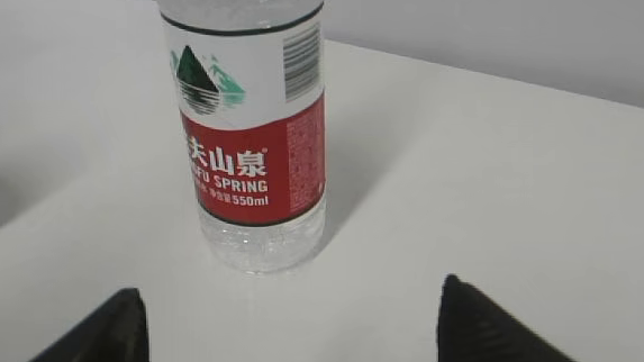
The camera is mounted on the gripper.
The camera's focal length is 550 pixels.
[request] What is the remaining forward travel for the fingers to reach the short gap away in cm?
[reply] 10.1 cm more.
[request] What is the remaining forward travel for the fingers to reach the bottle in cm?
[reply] 11.7 cm more.
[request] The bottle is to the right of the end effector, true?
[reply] Nope
